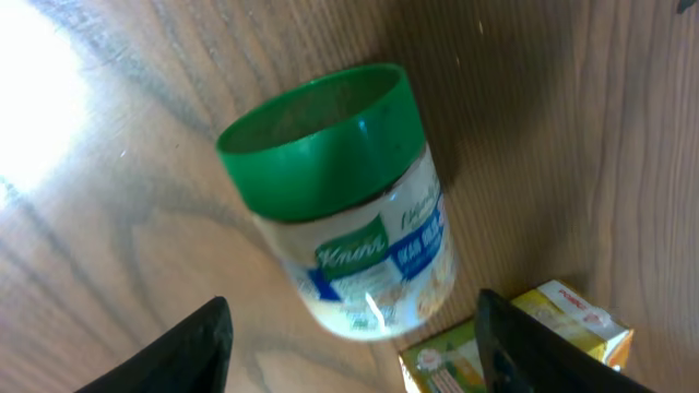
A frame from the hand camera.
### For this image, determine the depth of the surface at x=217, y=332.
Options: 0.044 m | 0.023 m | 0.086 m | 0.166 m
0.086 m

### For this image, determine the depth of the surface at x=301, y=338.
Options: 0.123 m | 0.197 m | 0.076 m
0.197 m

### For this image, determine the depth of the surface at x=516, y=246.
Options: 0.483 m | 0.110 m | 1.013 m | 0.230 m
0.230 m

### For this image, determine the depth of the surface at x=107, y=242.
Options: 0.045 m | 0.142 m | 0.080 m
0.142 m

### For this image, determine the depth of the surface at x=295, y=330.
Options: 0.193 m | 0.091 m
0.193 m

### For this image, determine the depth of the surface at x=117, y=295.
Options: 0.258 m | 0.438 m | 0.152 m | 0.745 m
0.152 m

